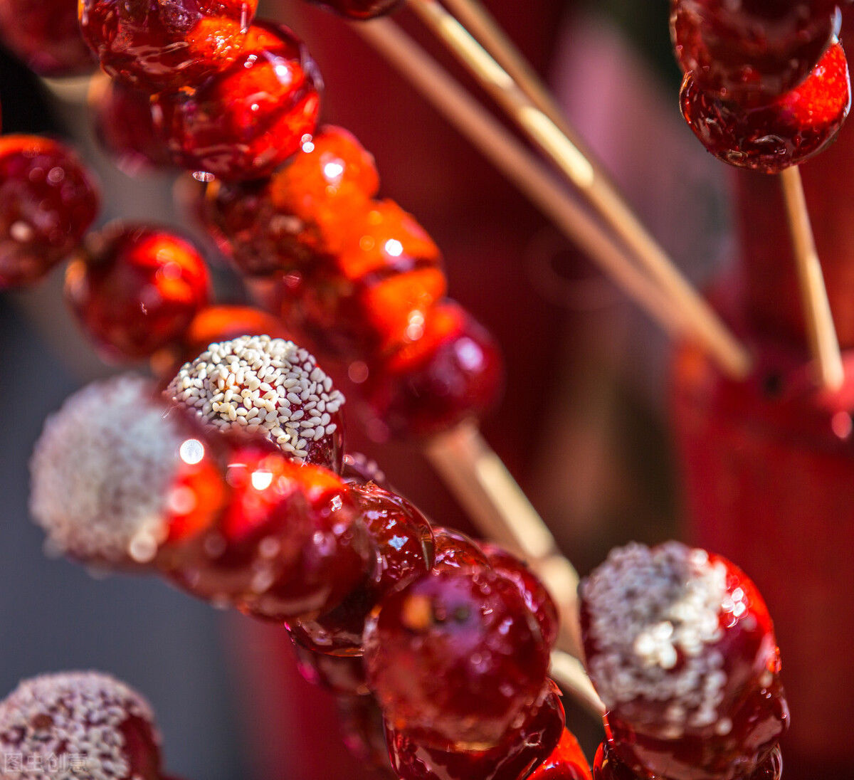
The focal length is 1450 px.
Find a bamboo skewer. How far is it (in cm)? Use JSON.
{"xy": [812, 284], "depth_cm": 27.4}
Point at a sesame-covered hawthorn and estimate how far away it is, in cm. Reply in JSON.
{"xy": [120, 475], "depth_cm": 19.2}
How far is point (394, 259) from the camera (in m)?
0.283
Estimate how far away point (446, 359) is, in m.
0.306
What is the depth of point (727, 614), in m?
0.215
